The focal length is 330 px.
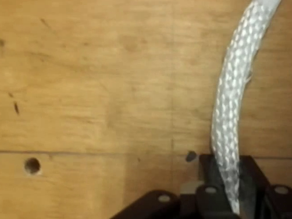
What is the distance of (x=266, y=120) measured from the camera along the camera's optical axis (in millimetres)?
168

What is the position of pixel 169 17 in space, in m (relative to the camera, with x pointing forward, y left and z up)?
(0.178, -0.013, 0.049)

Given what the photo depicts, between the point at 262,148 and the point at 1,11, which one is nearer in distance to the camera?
the point at 262,148

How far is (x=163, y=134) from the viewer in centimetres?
17.7

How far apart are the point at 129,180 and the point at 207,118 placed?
5.5 cm

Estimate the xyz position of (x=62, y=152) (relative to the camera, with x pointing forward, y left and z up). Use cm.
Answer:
(18.6, 4.7, -2.4)

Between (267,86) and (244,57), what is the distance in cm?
2.5

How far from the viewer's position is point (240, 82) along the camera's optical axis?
156 millimetres

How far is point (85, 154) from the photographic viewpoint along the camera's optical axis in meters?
0.183

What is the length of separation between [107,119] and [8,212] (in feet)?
0.260

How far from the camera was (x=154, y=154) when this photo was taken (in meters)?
0.177

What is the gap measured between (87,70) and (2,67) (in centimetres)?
5.0

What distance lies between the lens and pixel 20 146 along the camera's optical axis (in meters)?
0.190

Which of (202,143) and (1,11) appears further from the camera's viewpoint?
(1,11)

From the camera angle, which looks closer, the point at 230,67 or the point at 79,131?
the point at 230,67

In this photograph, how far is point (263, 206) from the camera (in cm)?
12.3

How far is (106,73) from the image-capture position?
183 millimetres
